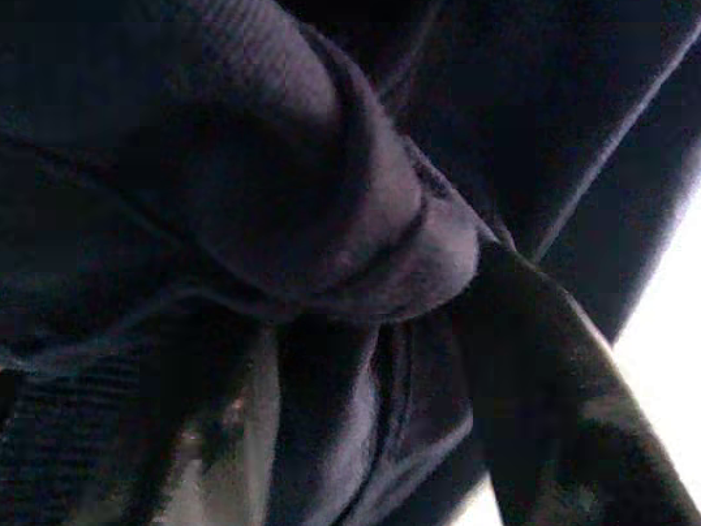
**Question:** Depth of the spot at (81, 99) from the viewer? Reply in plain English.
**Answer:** Looking through the camera, the spot at (81, 99) is about 0.050 meters away.

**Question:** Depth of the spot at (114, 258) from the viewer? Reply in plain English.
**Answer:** Looking through the camera, the spot at (114, 258) is about 0.066 meters away.

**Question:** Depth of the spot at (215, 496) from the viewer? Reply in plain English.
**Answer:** Looking through the camera, the spot at (215, 496) is about 0.061 meters away.

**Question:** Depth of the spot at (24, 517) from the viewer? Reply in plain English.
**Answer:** Looking through the camera, the spot at (24, 517) is about 0.079 meters away.

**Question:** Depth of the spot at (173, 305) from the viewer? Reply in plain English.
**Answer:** Looking through the camera, the spot at (173, 305) is about 0.071 meters away.

